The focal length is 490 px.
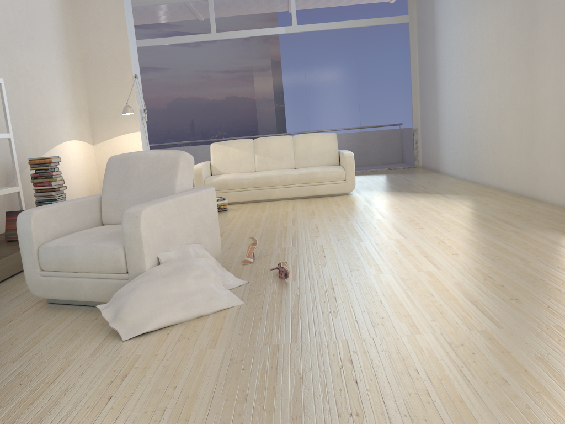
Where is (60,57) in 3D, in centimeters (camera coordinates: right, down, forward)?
(-285, -199, 630)

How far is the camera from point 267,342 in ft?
7.07

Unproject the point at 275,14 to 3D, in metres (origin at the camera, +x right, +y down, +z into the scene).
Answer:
(-0.24, -6.75, 16.70)

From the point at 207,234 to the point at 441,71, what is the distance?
6062 mm

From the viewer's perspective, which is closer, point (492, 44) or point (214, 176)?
point (492, 44)

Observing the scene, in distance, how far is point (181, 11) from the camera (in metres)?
9.95

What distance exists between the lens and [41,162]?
4949 mm

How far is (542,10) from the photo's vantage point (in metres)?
4.65

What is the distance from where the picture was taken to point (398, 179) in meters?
7.97

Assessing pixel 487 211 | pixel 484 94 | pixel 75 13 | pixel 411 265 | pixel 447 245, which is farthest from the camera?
pixel 75 13

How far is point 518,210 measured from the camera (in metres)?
4.61

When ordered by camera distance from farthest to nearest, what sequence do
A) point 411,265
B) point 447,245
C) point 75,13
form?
point 75,13, point 447,245, point 411,265

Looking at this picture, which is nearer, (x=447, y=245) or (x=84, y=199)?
(x=84, y=199)

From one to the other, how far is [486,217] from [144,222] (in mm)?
3117

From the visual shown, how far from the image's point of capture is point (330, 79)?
9392 mm

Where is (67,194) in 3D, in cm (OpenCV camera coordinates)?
(-272, -23, 619)

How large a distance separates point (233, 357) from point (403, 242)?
2072mm

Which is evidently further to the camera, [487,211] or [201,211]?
[487,211]

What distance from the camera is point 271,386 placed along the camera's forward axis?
5.83 ft

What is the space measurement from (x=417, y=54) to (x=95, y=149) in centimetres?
605

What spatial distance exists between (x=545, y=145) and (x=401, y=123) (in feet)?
15.8

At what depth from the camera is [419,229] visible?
4127mm

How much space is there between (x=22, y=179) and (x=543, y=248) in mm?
4931
